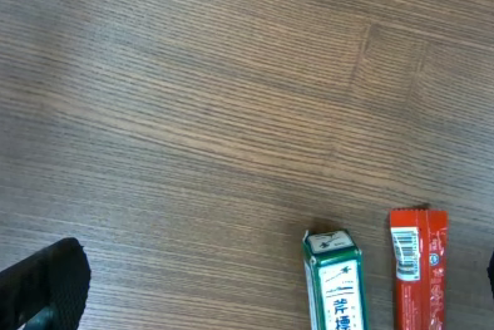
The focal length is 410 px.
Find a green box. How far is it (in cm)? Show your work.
Pixel: (334, 257)
Endpoints: (308, 289), (363, 284)
Size in the image = √((363 − 308)² + (289 − 284)²) = 55 px
True size ≈ 3.1 cm
Distance = focal length × true size / size in the image = 410 × 3.1 / 55 = 23.1 cm
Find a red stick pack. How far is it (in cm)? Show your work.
Pixel: (418, 223)
Endpoints: (396, 275), (444, 275)
Size in the image = 444 − 396 = 48 px
True size ≈ 3.0 cm
Distance = focal length × true size / size in the image = 410 × 3.0 / 48 = 25.6 cm
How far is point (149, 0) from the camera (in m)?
0.223
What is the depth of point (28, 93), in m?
0.222
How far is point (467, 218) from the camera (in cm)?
25.8
